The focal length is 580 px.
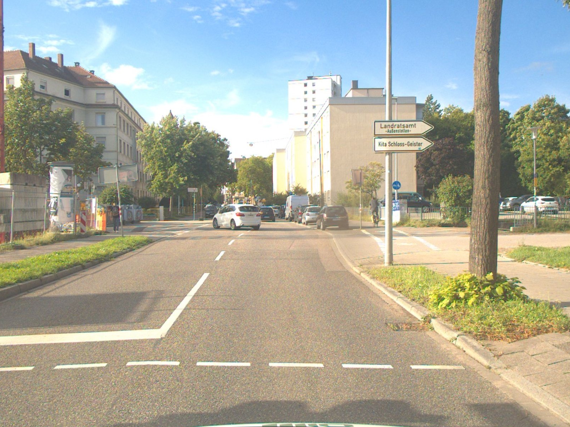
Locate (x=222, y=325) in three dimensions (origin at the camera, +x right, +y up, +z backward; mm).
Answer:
(-823, -1410, -7587)

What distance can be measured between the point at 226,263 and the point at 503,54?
9.39 metres

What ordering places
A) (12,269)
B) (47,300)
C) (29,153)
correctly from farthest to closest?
(29,153) > (12,269) > (47,300)

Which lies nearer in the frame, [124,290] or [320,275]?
[124,290]

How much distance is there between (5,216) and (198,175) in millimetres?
40539

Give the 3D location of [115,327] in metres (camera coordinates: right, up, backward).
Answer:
(-2.22, -1.42, -7.51)

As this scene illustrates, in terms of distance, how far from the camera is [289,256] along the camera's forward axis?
55.3 ft

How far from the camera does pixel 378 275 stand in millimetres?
11976

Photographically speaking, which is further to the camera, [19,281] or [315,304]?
[19,281]

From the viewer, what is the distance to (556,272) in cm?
1166

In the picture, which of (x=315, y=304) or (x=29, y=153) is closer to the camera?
(x=315, y=304)

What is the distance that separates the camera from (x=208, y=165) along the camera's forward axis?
63.9 m

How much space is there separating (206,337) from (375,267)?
7.36 meters

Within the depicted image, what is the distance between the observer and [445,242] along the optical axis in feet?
69.1

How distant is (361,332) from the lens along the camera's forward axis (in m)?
7.20

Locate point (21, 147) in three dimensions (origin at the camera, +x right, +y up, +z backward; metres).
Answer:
(-16.35, 3.93, -35.52)

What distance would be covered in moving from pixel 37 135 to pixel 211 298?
29.7 metres

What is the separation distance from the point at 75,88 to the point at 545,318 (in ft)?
240

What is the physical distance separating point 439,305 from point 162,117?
57.2 meters

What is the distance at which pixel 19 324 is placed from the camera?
26.2 ft

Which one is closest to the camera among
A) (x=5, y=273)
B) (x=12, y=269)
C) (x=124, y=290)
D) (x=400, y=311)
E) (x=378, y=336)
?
(x=378, y=336)

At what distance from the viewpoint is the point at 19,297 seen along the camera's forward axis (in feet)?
35.0

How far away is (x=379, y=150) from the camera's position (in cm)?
1380
